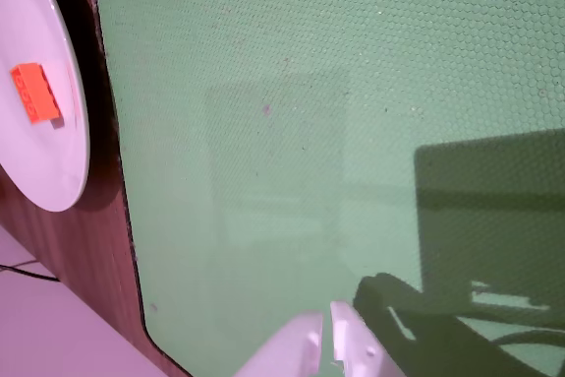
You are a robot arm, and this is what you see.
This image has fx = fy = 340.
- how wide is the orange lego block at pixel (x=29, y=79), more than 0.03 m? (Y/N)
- N
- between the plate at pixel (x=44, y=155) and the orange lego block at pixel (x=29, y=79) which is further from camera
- the plate
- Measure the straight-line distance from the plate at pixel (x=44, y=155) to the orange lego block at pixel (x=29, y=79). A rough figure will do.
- 0.07 m
